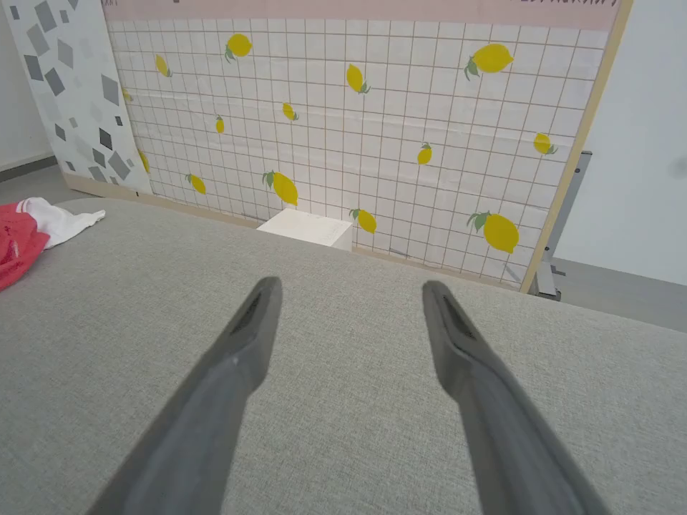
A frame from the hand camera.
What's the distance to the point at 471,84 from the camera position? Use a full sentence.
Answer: In this image, the depth of the point at 471,84 is roughly 71.2 cm.
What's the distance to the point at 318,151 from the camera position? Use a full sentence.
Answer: In this image, the depth of the point at 318,151 is roughly 92.0 cm.
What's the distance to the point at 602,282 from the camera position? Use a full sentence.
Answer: In this image, the depth of the point at 602,282 is roughly 97.4 cm.
